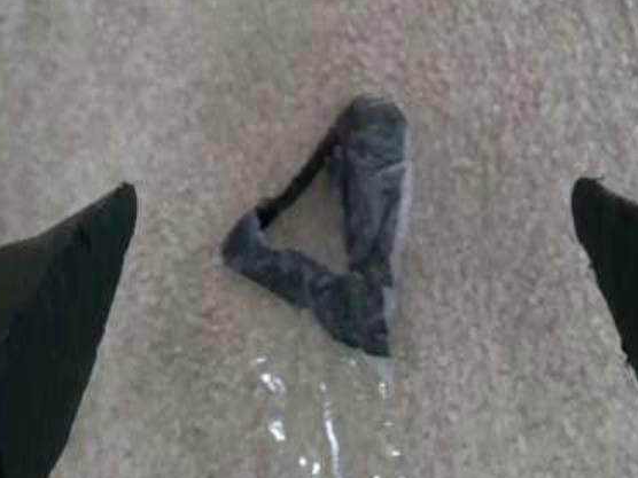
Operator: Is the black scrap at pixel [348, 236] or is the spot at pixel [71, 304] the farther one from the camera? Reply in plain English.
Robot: In terms of distance to the camera, between the black scrap at pixel [348, 236] and the spot at pixel [71, 304] the larger belongs to the black scrap at pixel [348, 236].
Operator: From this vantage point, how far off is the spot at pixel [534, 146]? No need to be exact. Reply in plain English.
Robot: The camera depth at the spot at pixel [534, 146] is 7 inches.
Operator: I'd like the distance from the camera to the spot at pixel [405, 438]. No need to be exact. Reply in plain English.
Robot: The camera's distance to the spot at pixel [405, 438] comes out to 7 inches.
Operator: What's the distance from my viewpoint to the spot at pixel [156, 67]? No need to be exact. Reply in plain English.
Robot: The z-distance from the camera to the spot at pixel [156, 67] is 8 inches.
